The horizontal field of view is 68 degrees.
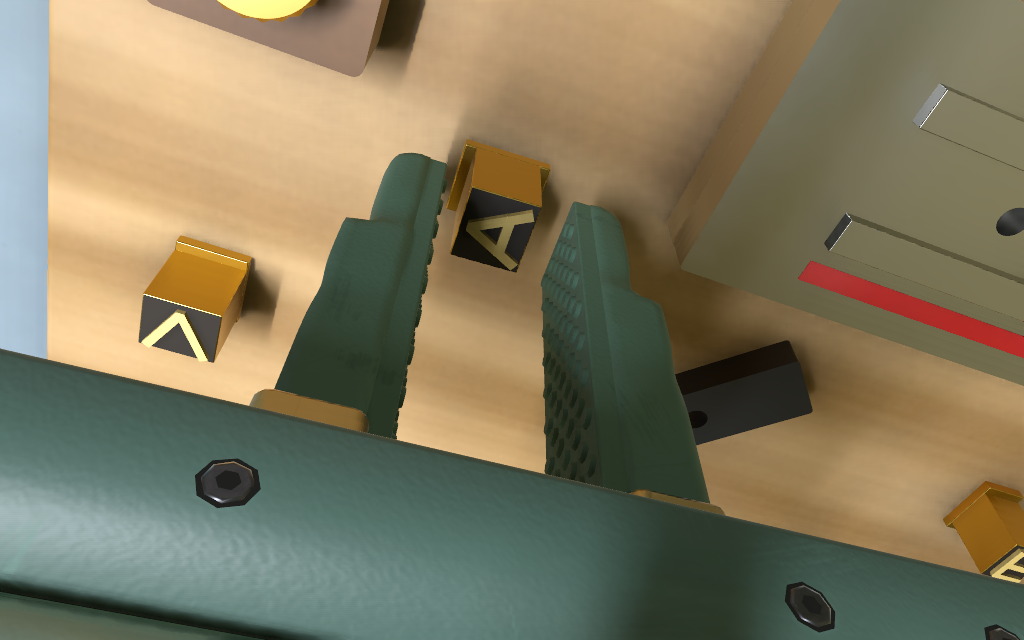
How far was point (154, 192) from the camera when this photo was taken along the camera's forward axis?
177mm

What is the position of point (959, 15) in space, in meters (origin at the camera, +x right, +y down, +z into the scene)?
(0.078, -0.053, 0.132)

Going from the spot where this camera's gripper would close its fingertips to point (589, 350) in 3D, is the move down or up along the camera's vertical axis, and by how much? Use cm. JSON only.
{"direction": "down", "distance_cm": 2.4}

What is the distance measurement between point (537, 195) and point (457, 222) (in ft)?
0.060

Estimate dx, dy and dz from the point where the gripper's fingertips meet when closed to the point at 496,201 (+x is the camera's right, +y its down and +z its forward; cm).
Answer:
(0.0, -0.5, 0.1)

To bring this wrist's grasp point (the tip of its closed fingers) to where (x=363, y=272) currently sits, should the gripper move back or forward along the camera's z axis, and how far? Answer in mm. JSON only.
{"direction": "back", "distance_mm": 45}

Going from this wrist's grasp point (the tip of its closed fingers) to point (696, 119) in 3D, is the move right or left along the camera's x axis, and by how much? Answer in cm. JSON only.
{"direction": "right", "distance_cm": 4.3}

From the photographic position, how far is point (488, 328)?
0.200 metres

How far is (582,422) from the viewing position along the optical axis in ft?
0.332

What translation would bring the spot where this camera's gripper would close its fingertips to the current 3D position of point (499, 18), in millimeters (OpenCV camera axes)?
(0, -42, 1)

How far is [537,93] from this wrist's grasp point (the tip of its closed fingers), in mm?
32

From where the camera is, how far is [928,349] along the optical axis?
0.176 meters

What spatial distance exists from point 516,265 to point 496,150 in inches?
1.09

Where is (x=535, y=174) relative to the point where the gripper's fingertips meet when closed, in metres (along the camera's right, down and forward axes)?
(0.008, -0.012, 0.013)

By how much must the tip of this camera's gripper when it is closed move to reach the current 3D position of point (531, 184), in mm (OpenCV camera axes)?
(7, -9, 8)

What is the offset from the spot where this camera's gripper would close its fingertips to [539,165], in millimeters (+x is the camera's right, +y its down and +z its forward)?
(9, -15, 17)

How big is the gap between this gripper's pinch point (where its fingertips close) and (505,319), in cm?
5.0

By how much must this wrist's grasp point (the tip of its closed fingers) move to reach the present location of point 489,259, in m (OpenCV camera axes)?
(-0.002, 0.006, 0.009)

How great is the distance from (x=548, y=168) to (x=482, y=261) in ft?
0.089

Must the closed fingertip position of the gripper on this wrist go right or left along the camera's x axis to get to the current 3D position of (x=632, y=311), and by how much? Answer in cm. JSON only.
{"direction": "right", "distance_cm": 2.2}
